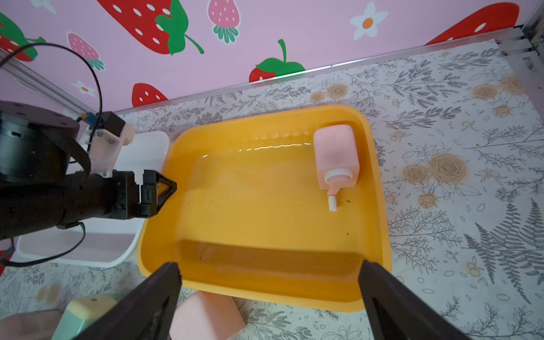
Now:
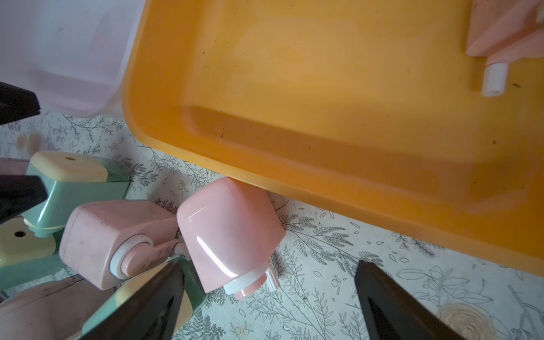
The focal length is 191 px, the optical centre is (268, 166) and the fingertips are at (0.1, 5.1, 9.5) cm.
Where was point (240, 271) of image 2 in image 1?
out of view
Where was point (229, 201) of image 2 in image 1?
[199, 306]
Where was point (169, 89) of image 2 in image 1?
[166, 234]
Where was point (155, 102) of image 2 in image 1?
[156, 246]
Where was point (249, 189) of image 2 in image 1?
[214, 297]
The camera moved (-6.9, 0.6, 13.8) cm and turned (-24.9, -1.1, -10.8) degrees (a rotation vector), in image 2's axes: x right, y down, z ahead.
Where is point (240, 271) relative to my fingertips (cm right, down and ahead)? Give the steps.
In image 1: out of view, so can't triangulate
Depth ≈ 12.6 cm
Right of the camera ≈ -1.8 cm
Down from the camera ≈ 6.5 cm
From the fingertips = (right, down, depth) − fingertips = (-1.8, 6.5, 12.6) − (0.1, 5.1, 9.5) = (-1.9, 1.4, 3.1) cm
Between the fingers? no
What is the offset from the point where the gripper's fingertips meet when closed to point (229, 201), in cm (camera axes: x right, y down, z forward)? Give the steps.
In image 1: (199, 306)
Lens distortion: small
Corrected for the turn = (199, 306) rotated by (24.9, 1.1, 10.8) degrees = (201, 193)
Parallax in x = 201 − 229 = -28 px
Pixels from centre = 201 − 268 = -67 px
Depth = (focal length × move right − pixels from centre × move ahead) / parallax = (191 × (-6.9) − (-67) × 13.8) / (-28) = (-1317.9 − (-924.6)) / (-28) = -393.3 / (-28) = 14.0 cm
Right of the camera ≈ -2.9 cm
Down from the camera ≈ 2.4 cm
From the fingertips = (right, down, depth) − fingertips = (-2.9, 2.4, 14.0) − (0.1, 5.1, 9.5) = (-3.0, -2.7, 4.5) cm
Between the fingers? no
